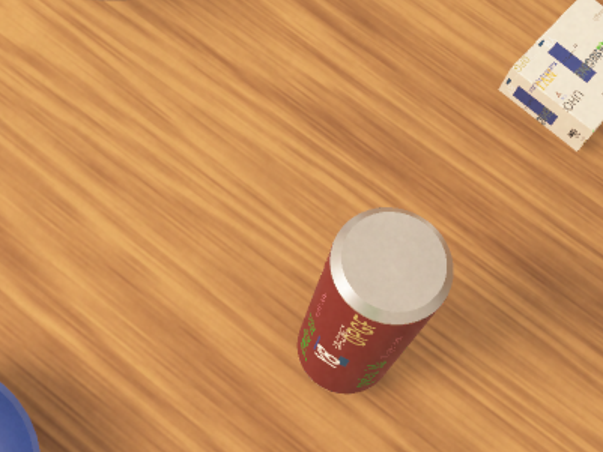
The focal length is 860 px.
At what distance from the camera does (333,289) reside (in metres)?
0.360

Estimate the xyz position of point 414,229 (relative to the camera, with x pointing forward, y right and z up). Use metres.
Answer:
(0.365, 0.048, -0.001)

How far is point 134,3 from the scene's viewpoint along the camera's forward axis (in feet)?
1.827

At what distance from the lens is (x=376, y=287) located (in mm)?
352

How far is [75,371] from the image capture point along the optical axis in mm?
457

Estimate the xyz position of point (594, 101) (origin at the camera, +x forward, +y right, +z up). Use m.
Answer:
(0.535, 0.183, 0.078)

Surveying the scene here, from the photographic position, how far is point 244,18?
1.844ft

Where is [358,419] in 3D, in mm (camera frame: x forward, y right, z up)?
(464, 31, -105)

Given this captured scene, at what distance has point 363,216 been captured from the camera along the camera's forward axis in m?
0.365

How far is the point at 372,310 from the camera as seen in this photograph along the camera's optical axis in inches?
13.74

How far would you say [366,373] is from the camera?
0.424 m

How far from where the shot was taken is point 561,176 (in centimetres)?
54.1
